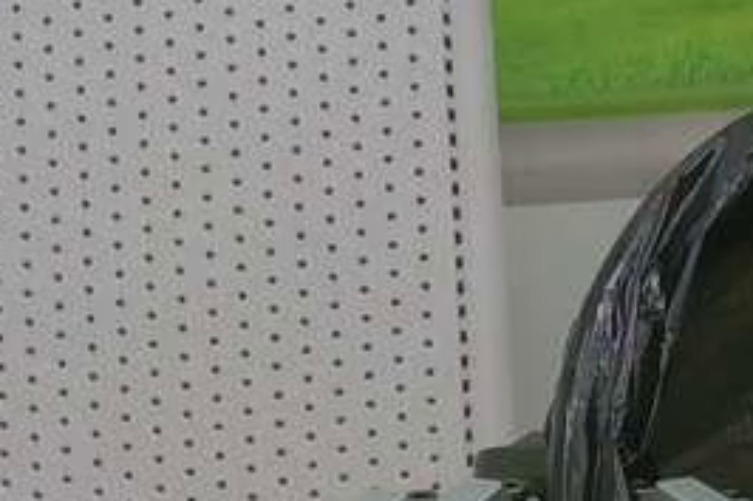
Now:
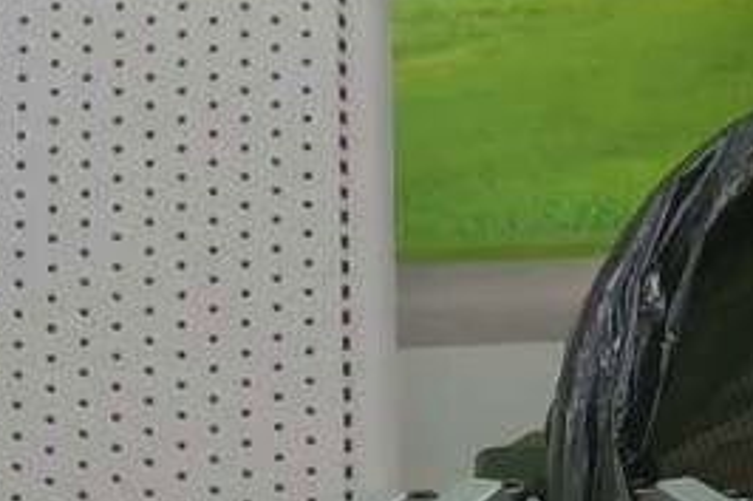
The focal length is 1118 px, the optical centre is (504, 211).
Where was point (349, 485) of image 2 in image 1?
[461, 301]
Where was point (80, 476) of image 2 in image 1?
[208, 296]
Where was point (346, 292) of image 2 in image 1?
[452, 117]
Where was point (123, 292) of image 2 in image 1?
[239, 122]
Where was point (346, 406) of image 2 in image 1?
[456, 225]
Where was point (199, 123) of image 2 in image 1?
out of view
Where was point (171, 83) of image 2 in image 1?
out of view
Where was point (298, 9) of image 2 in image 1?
out of view
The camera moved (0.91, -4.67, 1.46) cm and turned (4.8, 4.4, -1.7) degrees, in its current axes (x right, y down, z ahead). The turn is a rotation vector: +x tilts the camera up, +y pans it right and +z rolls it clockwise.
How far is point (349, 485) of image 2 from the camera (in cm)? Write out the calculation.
In image 1: (461, 301)
Lens distortion: small
With the camera's turn undone = (461, 301) rotated by (-4.8, -4.4, 1.7) degrees = (370, 394)
Disparity in y = 394 - 485 = -91 px
Pixels from centre = 394 - 211 = 183 px
Depth = (focal length × move down - pixels from centre × move ahead) / disparity = (1118 × (-4.67) - 183 × 1.46) / (-91) = (-5221.06 - 267.18) / (-91) = -5488.24 / (-91) = 60.3 cm
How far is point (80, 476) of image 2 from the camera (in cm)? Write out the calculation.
In image 1: (208, 296)
Lens distortion: small
With the camera's turn undone = (208, 296) rotated by (-4.8, -4.4, 1.7) degrees = (107, 384)
Disparity in y = 384 - 476 = -92 px
Pixels from centre = 384 - 211 = 173 px
Depth = (focal length × move down - pixels from centre × move ahead) / disparity = (1118 × (-4.67) - 173 × 1.46) / (-92) = (-5221.06 - 252.58) / (-92) = -5473.64 / (-92) = 59.5 cm
